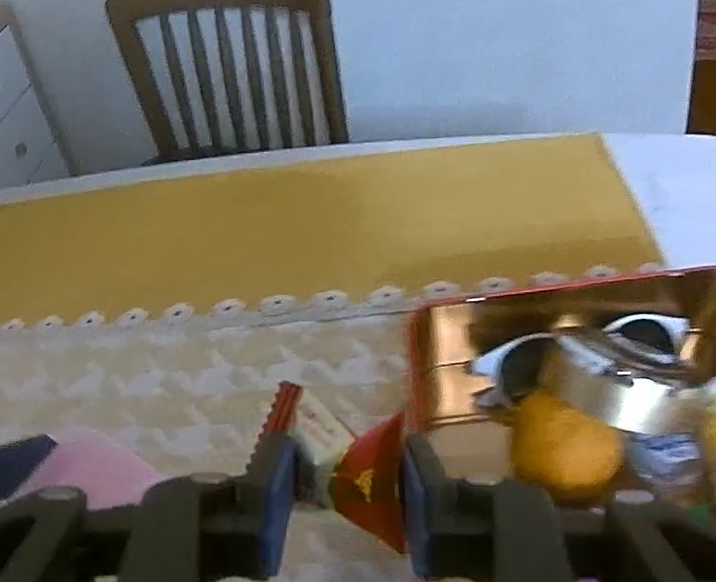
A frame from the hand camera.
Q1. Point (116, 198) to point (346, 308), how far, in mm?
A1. 263 mm

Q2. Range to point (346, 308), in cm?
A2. 43.5 cm

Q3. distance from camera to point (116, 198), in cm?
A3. 57.3 cm

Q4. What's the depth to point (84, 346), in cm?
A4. 44.5 cm

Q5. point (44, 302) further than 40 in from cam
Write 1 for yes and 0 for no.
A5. 0

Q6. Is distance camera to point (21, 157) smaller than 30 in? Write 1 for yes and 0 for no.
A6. 0

